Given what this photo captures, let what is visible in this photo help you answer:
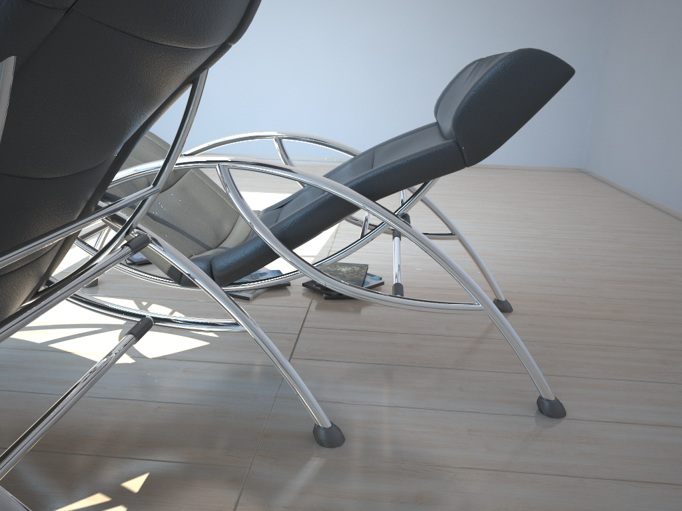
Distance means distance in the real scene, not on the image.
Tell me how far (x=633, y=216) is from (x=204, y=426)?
11.9 ft

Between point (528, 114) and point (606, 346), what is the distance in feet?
3.35

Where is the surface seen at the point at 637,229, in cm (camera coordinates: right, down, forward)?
(188, -16, 375)

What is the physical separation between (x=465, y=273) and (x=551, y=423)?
0.47 metres

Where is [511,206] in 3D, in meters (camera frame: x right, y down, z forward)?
(1.25, -0.36, 4.34)

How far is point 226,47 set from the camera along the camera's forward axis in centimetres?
116

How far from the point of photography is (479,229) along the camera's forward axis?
3.63 metres

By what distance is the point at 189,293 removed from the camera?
243 cm

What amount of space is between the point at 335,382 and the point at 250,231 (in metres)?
0.65

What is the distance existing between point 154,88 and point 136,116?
0.06m

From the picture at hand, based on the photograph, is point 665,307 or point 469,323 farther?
point 665,307

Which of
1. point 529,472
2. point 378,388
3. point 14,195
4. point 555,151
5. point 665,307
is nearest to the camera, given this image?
point 14,195

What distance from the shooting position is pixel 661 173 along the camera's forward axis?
4.39m

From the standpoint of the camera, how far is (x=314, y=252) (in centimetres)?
305

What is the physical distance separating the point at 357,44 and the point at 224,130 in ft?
5.47

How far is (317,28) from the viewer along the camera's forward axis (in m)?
5.97

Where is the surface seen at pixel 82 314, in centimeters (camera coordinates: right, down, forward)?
(-96, 22, 219)

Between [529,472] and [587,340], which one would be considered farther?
[587,340]

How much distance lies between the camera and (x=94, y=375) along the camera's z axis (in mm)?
1140

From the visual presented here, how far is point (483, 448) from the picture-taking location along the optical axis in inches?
57.6

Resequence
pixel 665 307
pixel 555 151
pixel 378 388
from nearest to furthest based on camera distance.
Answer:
pixel 378 388 < pixel 665 307 < pixel 555 151

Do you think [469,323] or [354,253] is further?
[354,253]

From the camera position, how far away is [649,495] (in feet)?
4.32
